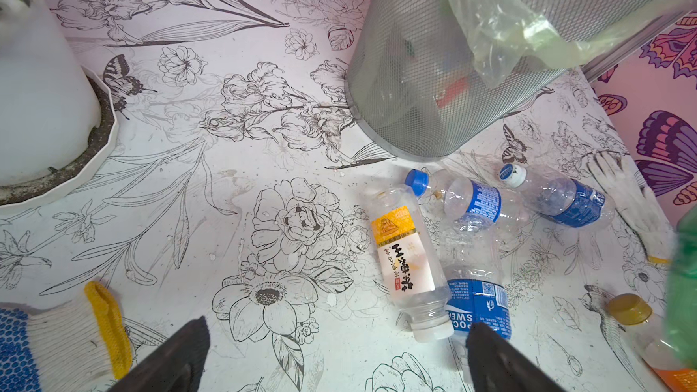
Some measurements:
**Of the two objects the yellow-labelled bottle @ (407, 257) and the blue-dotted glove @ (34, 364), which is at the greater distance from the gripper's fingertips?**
The blue-dotted glove

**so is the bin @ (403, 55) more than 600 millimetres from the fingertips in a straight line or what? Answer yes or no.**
No

